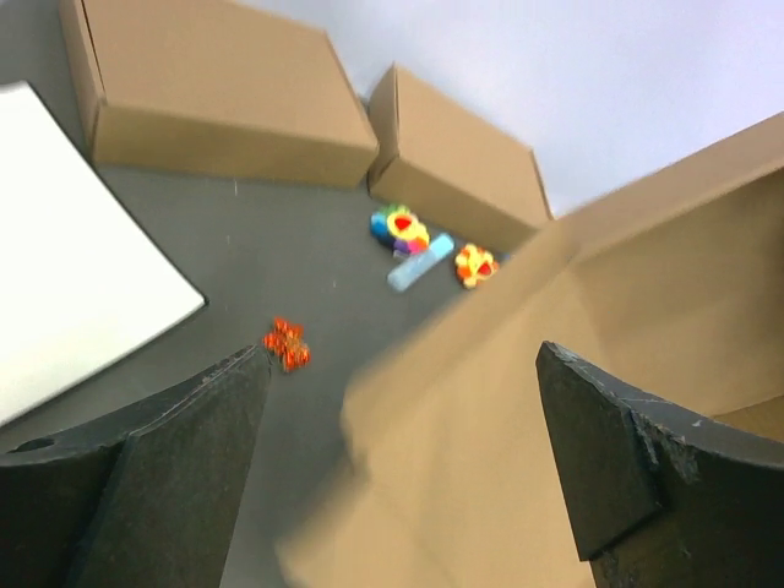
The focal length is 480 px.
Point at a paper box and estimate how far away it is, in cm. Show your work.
Pixel: (202, 86)
Edges: (72, 75), (357, 99)
Size in the image = √((357 − 72)² + (99 − 75)²) = 286 px
Actual size ≈ 26.4 cm
Depth = focal length × actual size ÷ size in the image = 480 × 26.4 ÷ 286 = 44.3 cm
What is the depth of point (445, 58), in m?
0.648
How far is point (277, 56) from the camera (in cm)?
48.6
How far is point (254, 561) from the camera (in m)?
0.306
